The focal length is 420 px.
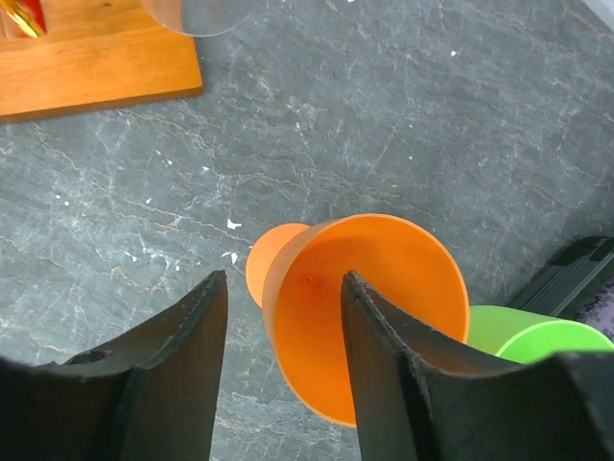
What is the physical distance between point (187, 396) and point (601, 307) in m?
0.339

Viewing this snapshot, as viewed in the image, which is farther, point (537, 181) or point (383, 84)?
point (537, 181)

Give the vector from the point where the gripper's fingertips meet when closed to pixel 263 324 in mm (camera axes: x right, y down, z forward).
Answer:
(-26, 55, 170)

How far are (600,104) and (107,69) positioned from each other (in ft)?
1.368

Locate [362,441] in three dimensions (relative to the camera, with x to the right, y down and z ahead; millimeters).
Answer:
(15, 56, 111)

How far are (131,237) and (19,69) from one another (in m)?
0.129

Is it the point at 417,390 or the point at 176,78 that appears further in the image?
the point at 176,78

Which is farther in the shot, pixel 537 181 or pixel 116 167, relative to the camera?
pixel 537 181

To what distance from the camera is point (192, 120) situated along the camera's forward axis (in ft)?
0.996

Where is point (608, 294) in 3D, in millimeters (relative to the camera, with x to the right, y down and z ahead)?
(229, 49, 324)

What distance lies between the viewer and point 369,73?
335 millimetres

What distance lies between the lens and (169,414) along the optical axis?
7.4 centimetres

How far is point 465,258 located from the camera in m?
0.358

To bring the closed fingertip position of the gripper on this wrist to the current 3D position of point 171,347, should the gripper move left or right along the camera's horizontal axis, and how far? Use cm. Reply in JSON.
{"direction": "left", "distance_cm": 1.8}

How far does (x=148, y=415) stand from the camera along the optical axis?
6.3 centimetres

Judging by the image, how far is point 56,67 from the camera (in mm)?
263

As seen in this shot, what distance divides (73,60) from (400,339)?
0.284 metres

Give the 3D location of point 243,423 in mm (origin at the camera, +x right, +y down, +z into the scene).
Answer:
(-49, 149, 317)

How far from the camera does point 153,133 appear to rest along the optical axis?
297 millimetres

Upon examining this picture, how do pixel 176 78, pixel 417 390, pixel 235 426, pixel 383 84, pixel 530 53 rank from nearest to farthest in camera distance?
pixel 417 390 → pixel 176 78 → pixel 235 426 → pixel 383 84 → pixel 530 53

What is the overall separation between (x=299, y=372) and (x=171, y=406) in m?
0.096

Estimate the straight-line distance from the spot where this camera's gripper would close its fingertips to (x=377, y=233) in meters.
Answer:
0.048

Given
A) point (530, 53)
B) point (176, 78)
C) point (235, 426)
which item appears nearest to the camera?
point (176, 78)

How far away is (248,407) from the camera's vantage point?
0.318 metres

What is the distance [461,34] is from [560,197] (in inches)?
6.63

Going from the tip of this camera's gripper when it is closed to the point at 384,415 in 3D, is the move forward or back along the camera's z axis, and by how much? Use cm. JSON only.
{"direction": "back", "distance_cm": 6.5}

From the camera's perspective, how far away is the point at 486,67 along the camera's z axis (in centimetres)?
35.9
